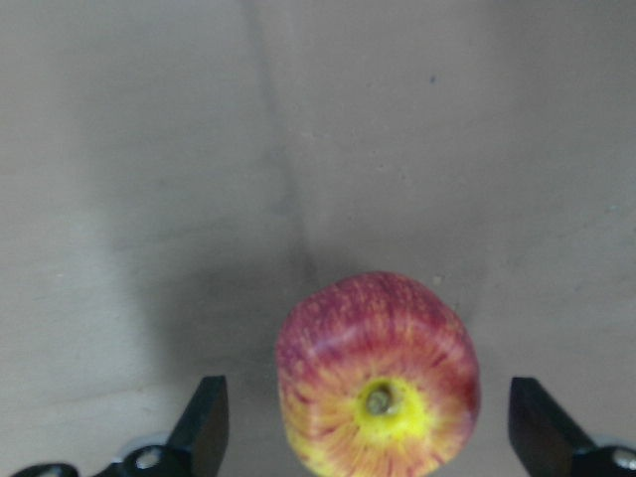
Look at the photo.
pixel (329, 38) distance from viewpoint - 18.9 centimeters
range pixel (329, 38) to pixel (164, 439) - 19.5 centimeters
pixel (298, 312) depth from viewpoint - 17.3 centimeters
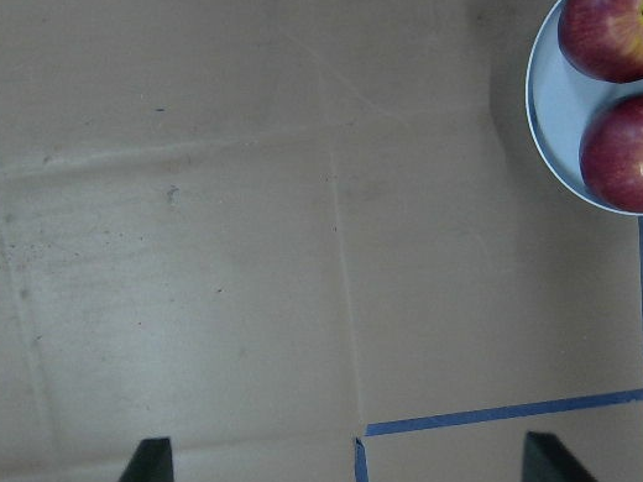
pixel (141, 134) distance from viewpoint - 41.8 centimeters
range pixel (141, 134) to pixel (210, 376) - 19.3 centimeters
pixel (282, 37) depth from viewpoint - 41.3 centimeters
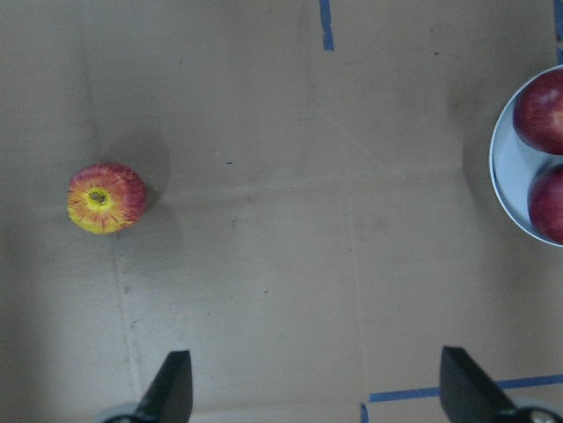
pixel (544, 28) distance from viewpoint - 41.4 centimeters
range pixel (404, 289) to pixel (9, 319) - 42.9 centimeters
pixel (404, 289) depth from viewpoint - 43.6 centimeters
